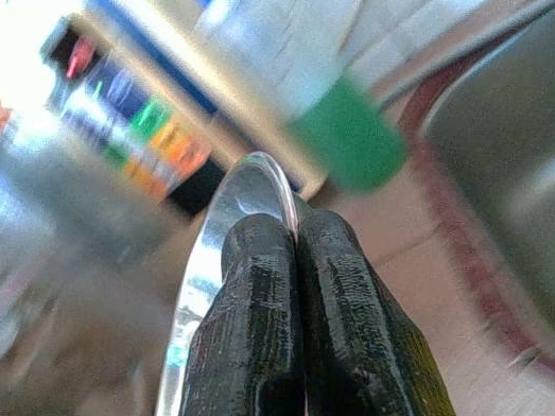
Estimate the distance from the camera to the small steel bowl near (x=228, y=205). [cm] Number only.
18.0
In terms of distance to the camera, which is greater: pixel (x=406, y=107) or pixel (x=375, y=195)?
pixel (x=406, y=107)
What is the distance between the camera and pixel (x=284, y=308) in cm? Number only.
6.6
depth of pixel (x=155, y=20)
[cm] Number only.
27.0
distance from camera to pixel (x=117, y=379) in cm? Number only.
27.9
